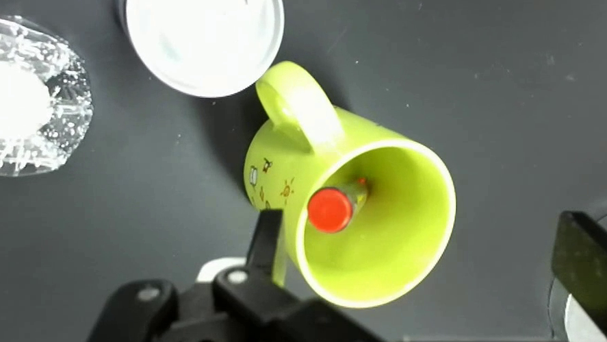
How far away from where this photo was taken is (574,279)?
14.3cm

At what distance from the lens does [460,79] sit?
0.343m

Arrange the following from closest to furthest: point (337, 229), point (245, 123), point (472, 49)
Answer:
point (337, 229) < point (245, 123) < point (472, 49)

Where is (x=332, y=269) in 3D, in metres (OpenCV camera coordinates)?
(0.015, 0.052, 0.264)

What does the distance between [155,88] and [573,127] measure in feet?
1.064

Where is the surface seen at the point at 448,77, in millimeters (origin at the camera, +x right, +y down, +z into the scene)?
(99, -64, 338)

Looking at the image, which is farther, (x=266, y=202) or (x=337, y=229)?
(x=266, y=202)

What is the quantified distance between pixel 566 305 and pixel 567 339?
4.1 cm

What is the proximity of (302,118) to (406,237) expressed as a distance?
96 millimetres

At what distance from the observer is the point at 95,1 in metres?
0.248

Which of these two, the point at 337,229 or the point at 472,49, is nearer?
the point at 337,229

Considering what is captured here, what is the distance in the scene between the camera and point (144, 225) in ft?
0.957

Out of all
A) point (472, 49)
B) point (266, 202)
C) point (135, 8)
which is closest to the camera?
point (135, 8)

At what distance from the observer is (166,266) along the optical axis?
11.99 inches

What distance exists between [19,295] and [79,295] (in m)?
0.029

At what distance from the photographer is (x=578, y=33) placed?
36.8cm

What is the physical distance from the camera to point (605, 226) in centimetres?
43.8

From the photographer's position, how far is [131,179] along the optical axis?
0.281 meters

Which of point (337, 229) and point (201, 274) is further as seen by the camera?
point (201, 274)

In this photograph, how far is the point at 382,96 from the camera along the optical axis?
324 mm

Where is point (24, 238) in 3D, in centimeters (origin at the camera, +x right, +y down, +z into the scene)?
(-14.6, 3.6, 27.1)

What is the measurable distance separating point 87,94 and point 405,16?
190 mm

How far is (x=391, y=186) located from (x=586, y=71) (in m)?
0.214
